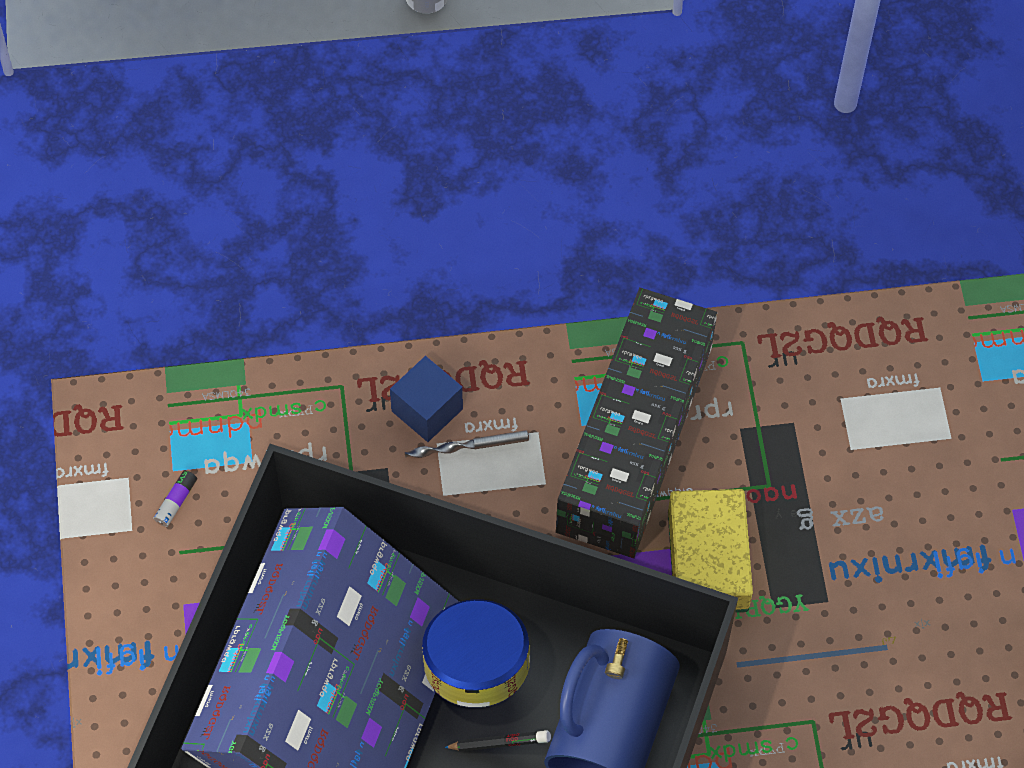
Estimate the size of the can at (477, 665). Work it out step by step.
Real size ≈ 8.7 cm
Opposite edges: (470, 600), (482, 706)
Size in pixels = sqrt((482 - 470)^2 + (706 - 600)^2) = 107 px
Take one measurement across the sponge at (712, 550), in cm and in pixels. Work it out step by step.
Real size ≈ 6.4 cm
Opposite edges: (671, 554), (748, 548)
Size in pixels = sqrt((748 - 671)^2 + (554 - 548)^2) = 77 px
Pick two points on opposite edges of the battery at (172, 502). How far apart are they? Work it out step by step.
Real size ≈ 5.1 cm
Opposite edges: (159, 523), (191, 473)
Size in pixels = sqrt((191 - 159)^2 + (523 - 473)^2) = 59 px
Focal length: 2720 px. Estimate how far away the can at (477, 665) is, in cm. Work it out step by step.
Distance = focal length * real size / size in pixels = 2720 * 8.7 / 107 = 221.2 cm
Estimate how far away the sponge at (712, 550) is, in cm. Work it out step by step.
Distance = focal length * real size / size in pixels = 2720 * 6.4 / 77 = 226.1 cm
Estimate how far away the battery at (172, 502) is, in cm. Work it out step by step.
Distance = focal length * real size / size in pixels = 2720 * 5.1 / 59 = 235.1 cm
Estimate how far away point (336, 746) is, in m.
2.11
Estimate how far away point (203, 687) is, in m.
2.23
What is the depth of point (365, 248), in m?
3.20
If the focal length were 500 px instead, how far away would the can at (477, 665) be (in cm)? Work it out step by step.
Distance = focal length * real size / size in pixels = 500 * 8.7 / 107 = 40.7 cm
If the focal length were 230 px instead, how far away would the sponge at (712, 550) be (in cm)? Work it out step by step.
Distance = focal length * real size / size in pixels = 230 * 6.4 / 77 = 19.1 cm
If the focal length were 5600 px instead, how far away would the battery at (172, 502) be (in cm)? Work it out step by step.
Distance = focal length * real size / size in pixels = 5600 * 5.1 / 59 = 484.1 cm
